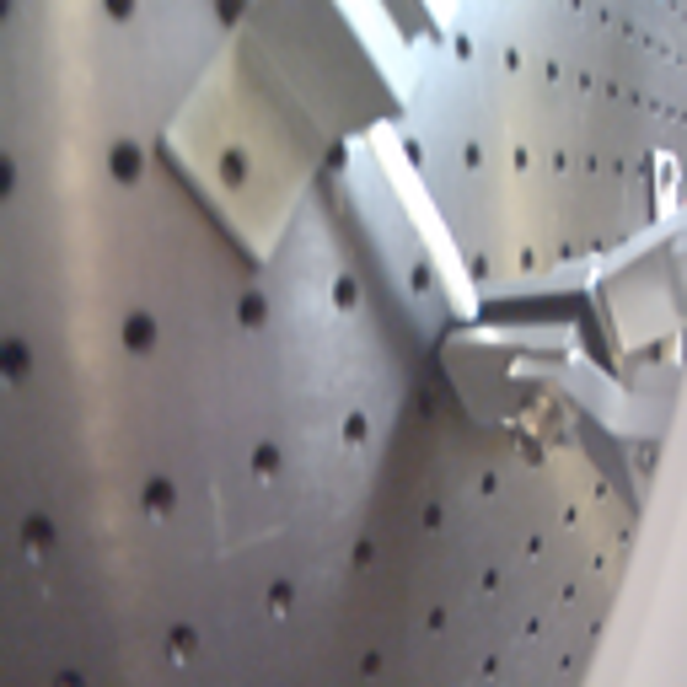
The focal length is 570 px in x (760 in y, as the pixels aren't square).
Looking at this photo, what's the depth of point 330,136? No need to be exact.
12 cm
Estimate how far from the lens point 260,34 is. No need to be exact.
11 cm
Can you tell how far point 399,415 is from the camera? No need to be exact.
14 cm
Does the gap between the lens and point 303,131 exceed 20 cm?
nope
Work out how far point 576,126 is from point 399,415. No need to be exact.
12 cm
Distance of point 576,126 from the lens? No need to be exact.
20 cm
